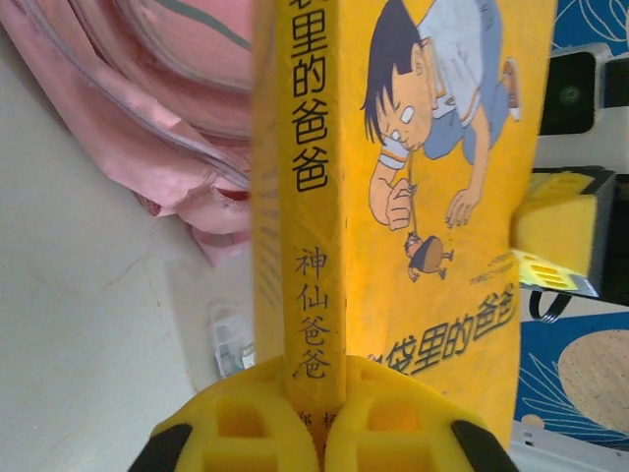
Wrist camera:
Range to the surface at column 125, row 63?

Maybe 22.9 cm.

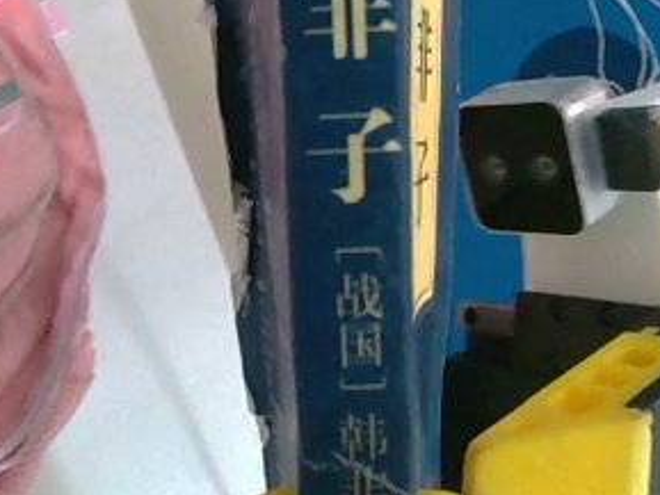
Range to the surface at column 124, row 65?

Maybe 69.9 cm.

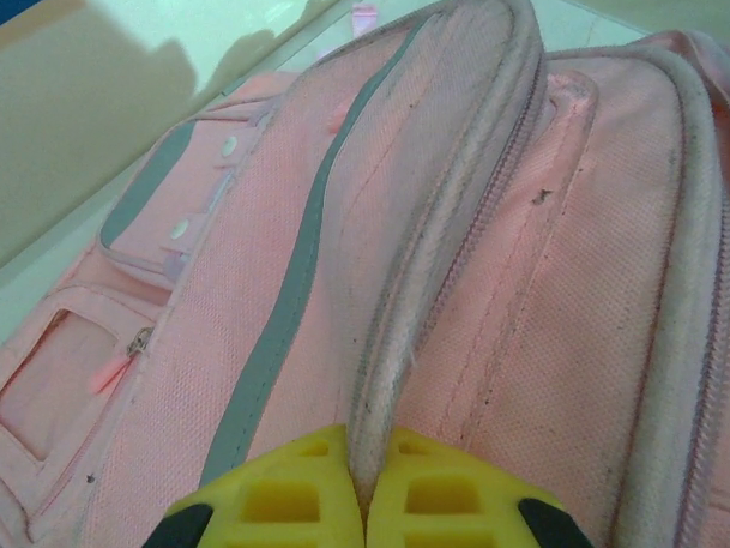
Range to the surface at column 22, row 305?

Maybe 35.5 cm.

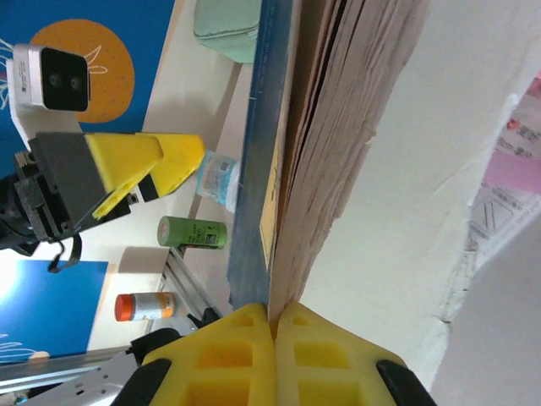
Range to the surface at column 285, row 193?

Maybe 8.2 cm.

